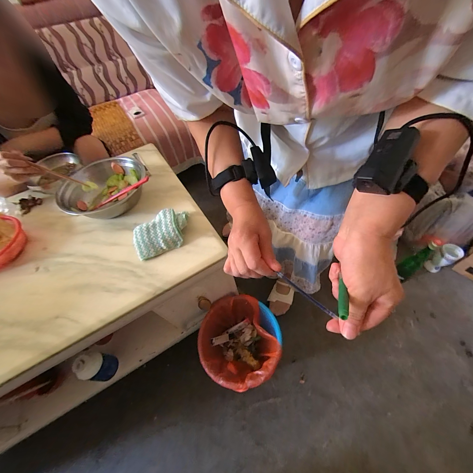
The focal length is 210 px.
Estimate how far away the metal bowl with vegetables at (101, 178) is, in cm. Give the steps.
Endpoints: (54, 197), (147, 174)
Physical size ≈ 29.1 cm
Size in pixels = sqrt((147 - 54)^2 + (197 - 174)^2) = 96 px
Distance = focal length * physical size / size in pixels = 210 * 29.1 / 96 = 63.7 cm
